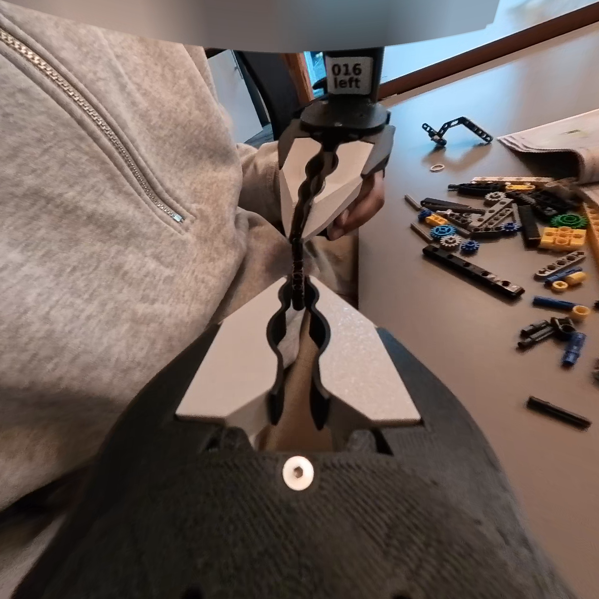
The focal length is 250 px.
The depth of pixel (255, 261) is 229 millimeters.
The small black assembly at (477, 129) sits 350 millimeters from the camera.
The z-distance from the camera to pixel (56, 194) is 124 millimeters.
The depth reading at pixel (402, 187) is 344 millimeters.
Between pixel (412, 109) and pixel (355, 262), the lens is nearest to pixel (355, 262).
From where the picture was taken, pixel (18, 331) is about 99 millimeters away.
